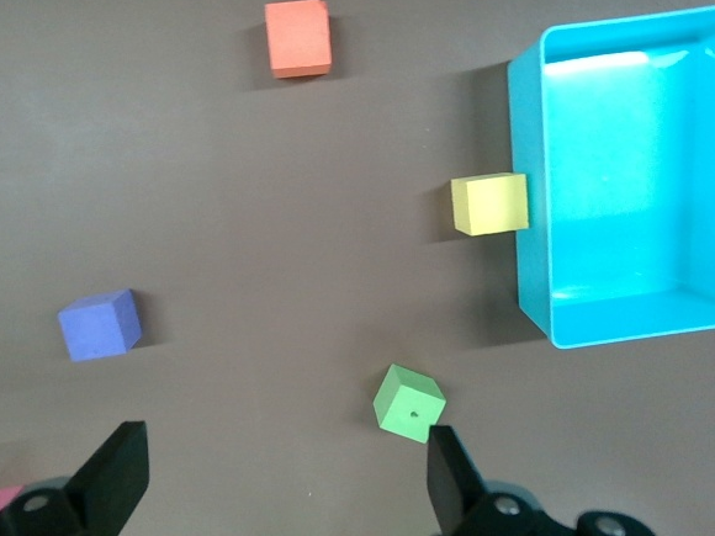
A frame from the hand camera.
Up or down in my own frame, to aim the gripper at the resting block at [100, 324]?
down
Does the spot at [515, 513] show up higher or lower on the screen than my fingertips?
lower
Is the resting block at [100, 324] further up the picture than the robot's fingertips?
yes
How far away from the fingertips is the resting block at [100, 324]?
16.9in
